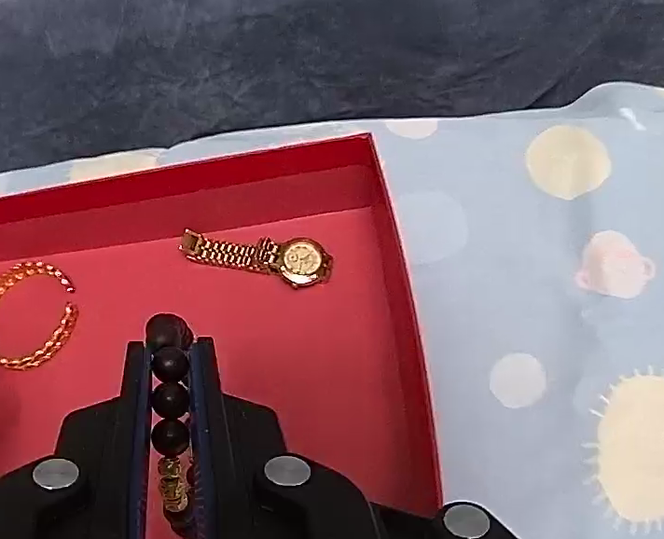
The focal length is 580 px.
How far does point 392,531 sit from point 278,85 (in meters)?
0.699

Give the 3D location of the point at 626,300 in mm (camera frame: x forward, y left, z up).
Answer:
(235, -134, -16)

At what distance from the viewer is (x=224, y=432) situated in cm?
9.0

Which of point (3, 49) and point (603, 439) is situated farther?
point (3, 49)

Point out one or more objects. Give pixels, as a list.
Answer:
- dark bead bracelet (170, 396)

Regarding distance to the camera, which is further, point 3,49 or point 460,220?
point 3,49

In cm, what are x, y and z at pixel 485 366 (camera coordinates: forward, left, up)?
(22.9, -6.4, -3.9)

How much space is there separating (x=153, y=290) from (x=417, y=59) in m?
0.552

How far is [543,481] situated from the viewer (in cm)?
20.1

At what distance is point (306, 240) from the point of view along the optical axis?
0.257 meters

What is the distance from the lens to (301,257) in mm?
254

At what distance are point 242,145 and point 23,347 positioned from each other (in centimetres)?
15.9

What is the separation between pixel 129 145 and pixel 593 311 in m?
0.696

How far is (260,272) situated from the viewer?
10.20 inches

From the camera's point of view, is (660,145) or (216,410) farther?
(660,145)

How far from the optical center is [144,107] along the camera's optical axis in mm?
719

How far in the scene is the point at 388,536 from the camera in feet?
0.259

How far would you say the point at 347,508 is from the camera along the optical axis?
76mm
